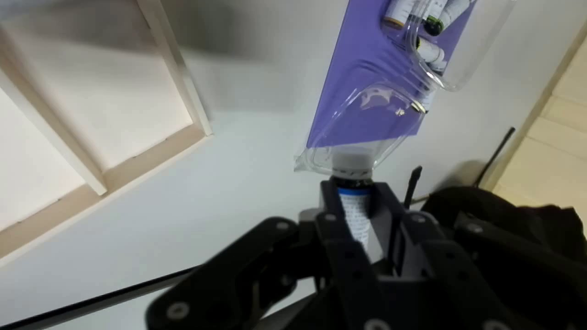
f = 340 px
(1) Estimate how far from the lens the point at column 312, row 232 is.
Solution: around 12.6 cm
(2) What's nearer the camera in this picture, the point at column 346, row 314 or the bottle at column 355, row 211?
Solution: the point at column 346, row 314
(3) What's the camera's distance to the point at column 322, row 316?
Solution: around 8.3 cm
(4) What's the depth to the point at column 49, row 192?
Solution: around 24.1 cm
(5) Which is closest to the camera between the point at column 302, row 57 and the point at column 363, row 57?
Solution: the point at column 302, row 57
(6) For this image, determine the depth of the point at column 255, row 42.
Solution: around 29.1 cm
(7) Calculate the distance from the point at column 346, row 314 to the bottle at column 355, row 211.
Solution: around 9.5 cm
